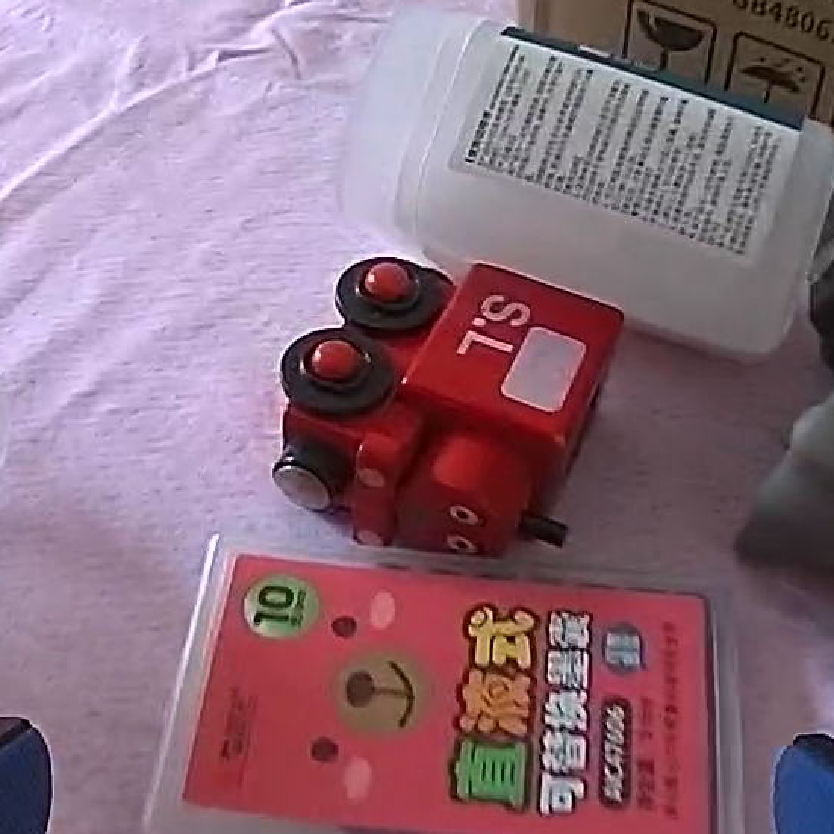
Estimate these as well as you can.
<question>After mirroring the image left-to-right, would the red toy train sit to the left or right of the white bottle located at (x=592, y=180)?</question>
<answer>Right</answer>
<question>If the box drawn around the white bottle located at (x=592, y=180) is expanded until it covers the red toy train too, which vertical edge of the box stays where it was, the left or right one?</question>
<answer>Right</answer>
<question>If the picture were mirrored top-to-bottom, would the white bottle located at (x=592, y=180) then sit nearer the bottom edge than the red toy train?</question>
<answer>Yes</answer>
